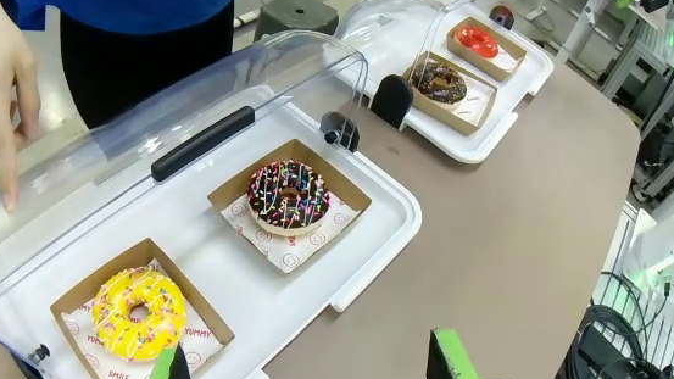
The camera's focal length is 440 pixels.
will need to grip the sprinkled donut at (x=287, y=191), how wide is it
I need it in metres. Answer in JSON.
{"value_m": 0.089}
